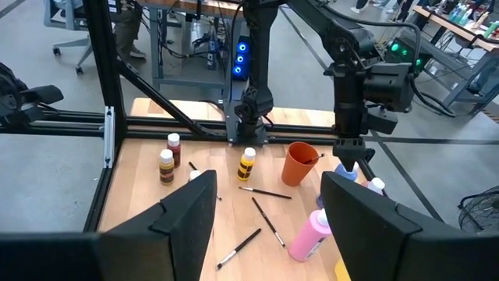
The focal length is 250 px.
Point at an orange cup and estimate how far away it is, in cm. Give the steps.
Location: (302, 152)
Edges: (292, 186), (306, 143)
Apparent size = sqrt((306 - 292)**2 + (186 - 143)**2) = 45 px
Physical size ~ 12.1 cm
Depth = focal length * physical size / apparent size = 250 * 12.1 / 45 = 67.2 cm
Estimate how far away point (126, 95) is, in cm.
212.1
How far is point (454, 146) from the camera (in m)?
2.60
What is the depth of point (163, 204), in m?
0.07
